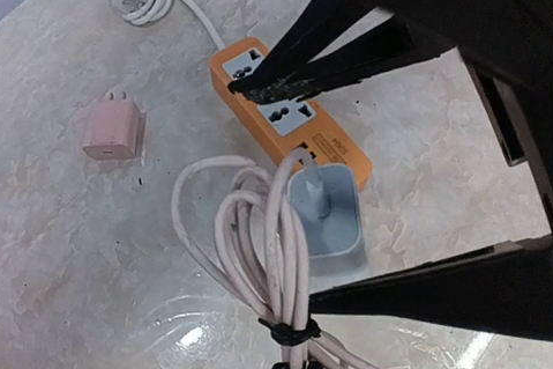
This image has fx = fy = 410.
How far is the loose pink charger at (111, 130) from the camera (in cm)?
33.1
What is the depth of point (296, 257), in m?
0.095
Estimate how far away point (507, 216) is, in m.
0.311
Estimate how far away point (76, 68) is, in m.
0.357
